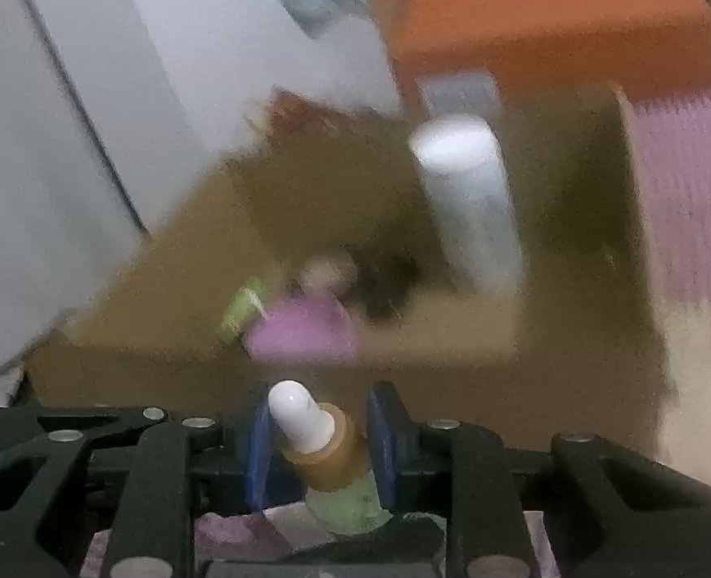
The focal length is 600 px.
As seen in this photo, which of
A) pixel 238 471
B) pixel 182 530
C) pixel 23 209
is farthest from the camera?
pixel 23 209

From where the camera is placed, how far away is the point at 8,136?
3.651 feet

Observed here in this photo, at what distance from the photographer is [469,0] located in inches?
29.78

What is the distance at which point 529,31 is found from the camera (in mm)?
661

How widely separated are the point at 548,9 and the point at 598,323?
494mm

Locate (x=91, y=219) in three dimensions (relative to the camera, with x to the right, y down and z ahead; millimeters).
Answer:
(-616, -157, 1331)

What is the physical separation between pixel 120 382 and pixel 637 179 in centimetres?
29.2

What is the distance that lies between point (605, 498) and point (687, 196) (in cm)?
42.2

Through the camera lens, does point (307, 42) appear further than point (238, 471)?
Yes

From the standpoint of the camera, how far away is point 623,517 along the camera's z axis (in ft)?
0.218

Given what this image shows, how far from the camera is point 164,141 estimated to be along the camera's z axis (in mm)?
1194

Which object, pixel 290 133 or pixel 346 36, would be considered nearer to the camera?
pixel 290 133

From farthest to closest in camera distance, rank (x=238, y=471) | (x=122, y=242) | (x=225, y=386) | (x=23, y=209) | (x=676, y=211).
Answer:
(x=122, y=242), (x=23, y=209), (x=676, y=211), (x=225, y=386), (x=238, y=471)

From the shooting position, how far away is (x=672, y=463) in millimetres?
269

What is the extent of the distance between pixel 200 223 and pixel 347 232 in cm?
11.4

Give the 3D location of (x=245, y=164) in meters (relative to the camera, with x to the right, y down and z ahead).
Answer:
(-0.086, -0.097, 0.466)

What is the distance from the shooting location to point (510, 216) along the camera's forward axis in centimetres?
38.7

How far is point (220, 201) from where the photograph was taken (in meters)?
0.458

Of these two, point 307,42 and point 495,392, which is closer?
point 495,392

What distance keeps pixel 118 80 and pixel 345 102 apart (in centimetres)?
68.9

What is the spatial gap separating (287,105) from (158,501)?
1303 mm

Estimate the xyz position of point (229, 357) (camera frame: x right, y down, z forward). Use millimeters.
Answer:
(-56, 31, 270)

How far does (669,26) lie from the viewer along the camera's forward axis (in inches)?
23.29
